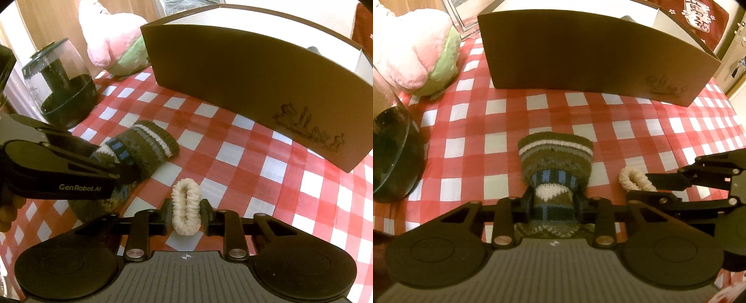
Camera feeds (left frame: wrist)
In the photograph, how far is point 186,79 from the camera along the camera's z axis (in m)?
0.24

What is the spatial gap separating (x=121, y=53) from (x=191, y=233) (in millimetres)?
328

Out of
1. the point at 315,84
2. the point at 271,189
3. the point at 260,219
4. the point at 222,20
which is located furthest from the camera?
the point at 222,20

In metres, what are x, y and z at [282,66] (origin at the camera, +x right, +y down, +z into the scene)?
(0.093, -0.090, 0.129)

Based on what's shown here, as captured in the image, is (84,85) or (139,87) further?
(139,87)

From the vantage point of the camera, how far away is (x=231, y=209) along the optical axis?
0.16m

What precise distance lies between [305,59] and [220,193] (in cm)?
15.7

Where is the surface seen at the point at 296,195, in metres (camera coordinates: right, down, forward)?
(0.119, 0.037, 0.157)

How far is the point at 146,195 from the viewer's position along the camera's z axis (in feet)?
0.61

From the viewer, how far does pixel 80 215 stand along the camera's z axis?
0.494ft

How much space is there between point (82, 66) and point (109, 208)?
25.7 centimetres

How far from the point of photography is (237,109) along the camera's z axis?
0.22 metres

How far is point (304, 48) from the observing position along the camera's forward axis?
0.10 metres

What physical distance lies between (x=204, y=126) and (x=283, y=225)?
17.3cm

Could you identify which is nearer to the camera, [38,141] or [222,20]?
[38,141]

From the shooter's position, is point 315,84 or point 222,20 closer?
point 315,84

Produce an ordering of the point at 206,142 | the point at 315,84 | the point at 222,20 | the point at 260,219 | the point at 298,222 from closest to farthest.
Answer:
the point at 260,219 < the point at 315,84 < the point at 298,222 < the point at 206,142 < the point at 222,20

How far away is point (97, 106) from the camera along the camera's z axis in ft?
0.97

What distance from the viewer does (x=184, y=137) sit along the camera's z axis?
22.2cm

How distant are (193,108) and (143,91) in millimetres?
110

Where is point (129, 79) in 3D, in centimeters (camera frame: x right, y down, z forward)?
(-11.7, -17.1, 32.3)

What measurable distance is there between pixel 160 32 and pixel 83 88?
16.5 centimetres

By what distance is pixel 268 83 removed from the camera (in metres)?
0.16
